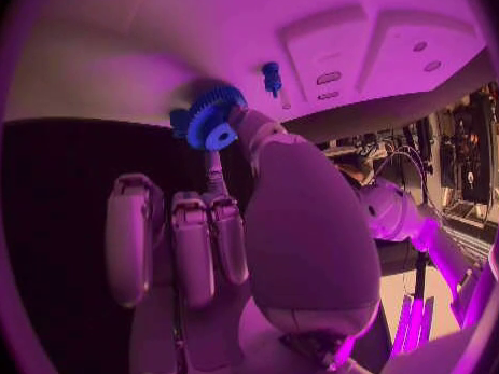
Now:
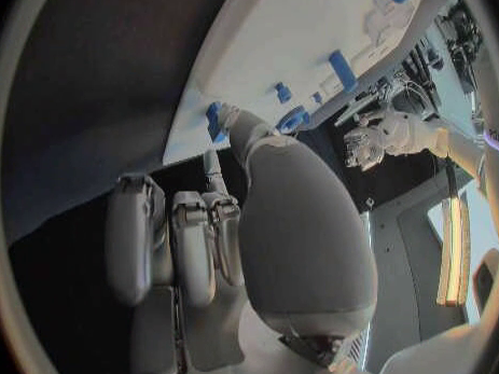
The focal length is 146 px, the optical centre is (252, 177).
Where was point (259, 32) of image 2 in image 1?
out of view
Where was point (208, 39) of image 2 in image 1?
out of view
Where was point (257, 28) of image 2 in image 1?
out of view
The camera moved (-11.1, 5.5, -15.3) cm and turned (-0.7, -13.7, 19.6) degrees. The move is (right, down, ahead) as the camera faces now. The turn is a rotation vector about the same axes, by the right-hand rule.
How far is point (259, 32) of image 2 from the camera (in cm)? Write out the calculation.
Match in image 1: out of view, so can't triangulate
Depth by eye ≈ 6.5 cm
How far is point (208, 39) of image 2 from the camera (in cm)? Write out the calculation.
Match in image 1: out of view, so can't triangulate
Depth by eye ≈ 7.0 cm
